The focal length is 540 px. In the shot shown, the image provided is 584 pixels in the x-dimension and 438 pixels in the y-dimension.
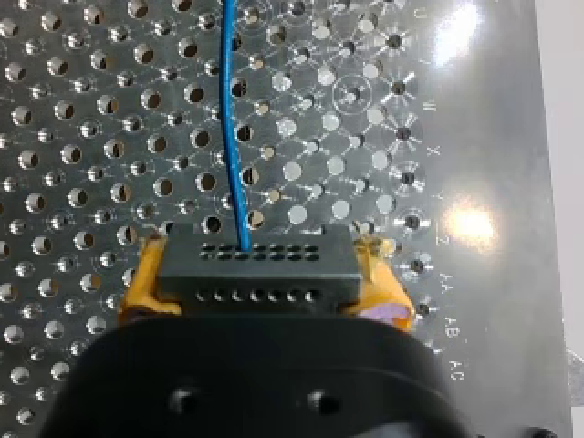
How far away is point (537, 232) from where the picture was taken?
9.96 inches

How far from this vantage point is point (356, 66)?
0.25 meters

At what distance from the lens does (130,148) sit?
247mm

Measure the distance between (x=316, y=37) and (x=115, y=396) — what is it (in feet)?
0.68

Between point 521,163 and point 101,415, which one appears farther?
point 521,163

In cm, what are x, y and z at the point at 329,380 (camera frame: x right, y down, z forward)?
(0.5, 2.2, 7.5)

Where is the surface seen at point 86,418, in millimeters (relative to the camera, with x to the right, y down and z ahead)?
(-27, 26, 69)

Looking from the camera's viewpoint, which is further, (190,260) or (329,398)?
(190,260)

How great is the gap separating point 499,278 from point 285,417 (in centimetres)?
20.7

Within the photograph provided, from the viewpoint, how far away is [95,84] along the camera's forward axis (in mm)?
245

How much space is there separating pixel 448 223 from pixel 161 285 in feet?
0.56

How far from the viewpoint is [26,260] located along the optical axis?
0.819 ft

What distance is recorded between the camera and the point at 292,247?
123 millimetres

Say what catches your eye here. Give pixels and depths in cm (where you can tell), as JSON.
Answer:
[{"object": "connector", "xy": [252, 267], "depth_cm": 11.6}, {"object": "blue cable", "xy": [229, 110]}]

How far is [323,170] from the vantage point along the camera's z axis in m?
0.25

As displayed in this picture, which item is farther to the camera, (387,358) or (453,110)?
(453,110)

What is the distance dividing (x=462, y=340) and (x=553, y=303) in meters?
0.04

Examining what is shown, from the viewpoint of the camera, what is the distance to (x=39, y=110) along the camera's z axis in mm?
246
